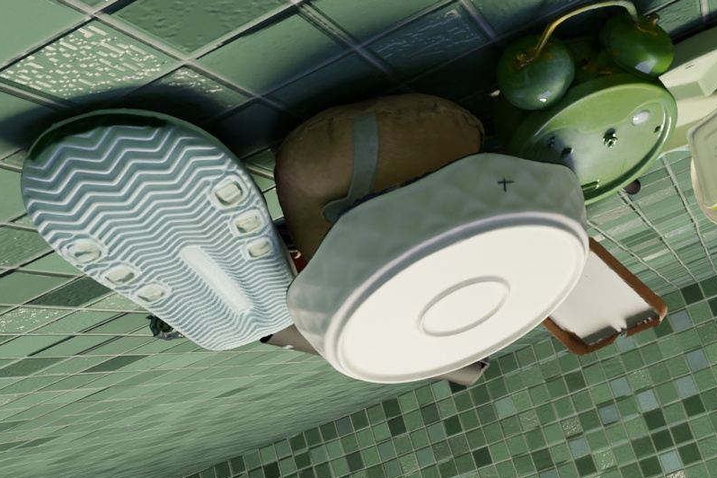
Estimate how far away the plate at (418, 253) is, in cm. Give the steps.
Edges: (294, 325), (584, 196)
Physical size across the line of sight ≈ 20.3 cm
Size in pixels = sqrt((584 - 294)^2 + (325 - 196)^2) = 317 px
Focal length ≈ 820 px
Depth = focal length * physical size / size in pixels = 820 * 20.3 / 317 = 52.5 cm
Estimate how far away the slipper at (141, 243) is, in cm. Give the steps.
Edges: (26, 154), (293, 322)
Physical size across the line of sight ≈ 19.3 cm
Size in pixels = sqrt((293 - 26)^2 + (322 - 154)^2) = 315 px
Depth = focal length * physical size / size in pixels = 820 * 19.3 / 315 = 50.2 cm
